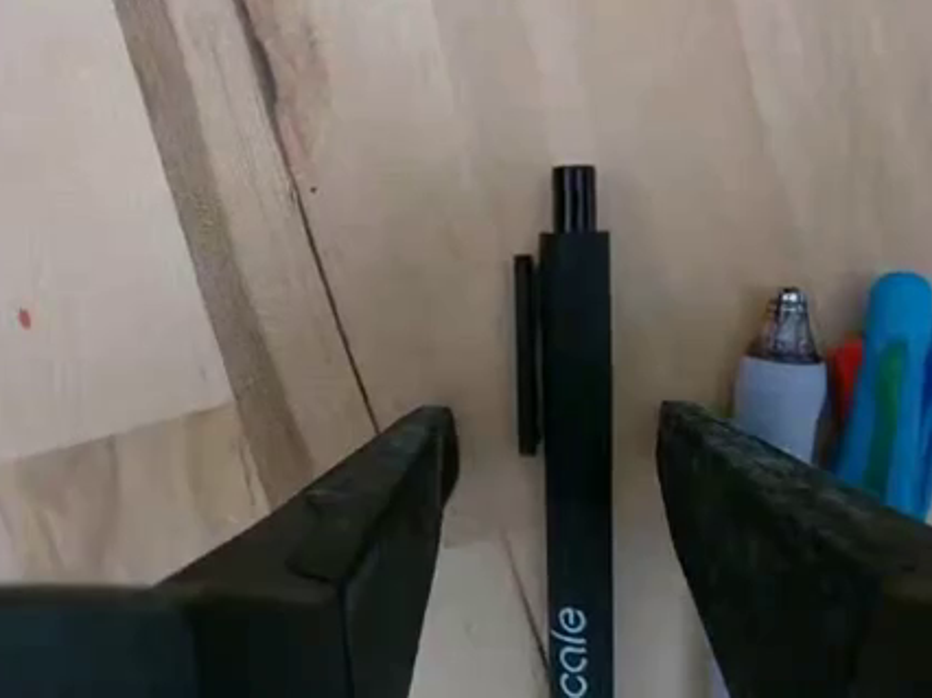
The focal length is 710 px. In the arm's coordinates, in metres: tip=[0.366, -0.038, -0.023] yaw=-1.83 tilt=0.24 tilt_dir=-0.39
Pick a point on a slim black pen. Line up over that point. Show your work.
Slim black pen: at (576, 460)
Going straight down, the gripper lands at: (547, 427)
Offset right in the picture ≈ 0.001 m
Offset up in the picture ≈ 0.001 m
Picture right, in the arm's axes = (cos(yaw), sin(yaw)) = (cos(-1.83), sin(-1.83)) = (-0.256, -0.967)
Picture up, in the arm's axes = (-sin(yaw), cos(yaw)) = (0.967, -0.256)
Move = offset right × picture right + offset up × picture up = 0.001 × (-0.256, -0.967) + 0.001 × (0.967, -0.256) = (0.001, -0.001) m
New position = tip + move = (0.366, -0.038) + (0.001, -0.001) = (0.367, -0.039) m
Length of the move = √(0.001² + (-0.001)²) = 0.001 m
Lined up to begin with (within 0.02 m)? 0.001 < 0.02, so yes
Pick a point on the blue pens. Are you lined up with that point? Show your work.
Blue pens: at (898, 392)
Going straight down, the gripper lands at: (547, 427)
Offset right in the picture ≈ 0.041 m
Offset up in the picture ≈ 0.011 m
Picture right, in the arm's axes = (cos(yaw), sin(yaw)) = (cos(-1.83), sin(-1.83)) = (-0.256, -0.967)
Picture up, in the arm's axes = (-sin(yaw), cos(yaw)) = (0.967, -0.256)
Move = offset right × picture right + offset up × picture up = 0.041 × (-0.256, -0.967) + 0.011 × (0.967, -0.256) = (0.000, -0.042) m
New position = tip + move = (0.366, -0.038) + (0.000, -0.042) = (0.366, -0.080) m
Length of the move = √(0.000² + (-0.042)²) = 0.042 m
Lined up (within 0.02 m)? 0.042 ≥ 0.02, so no
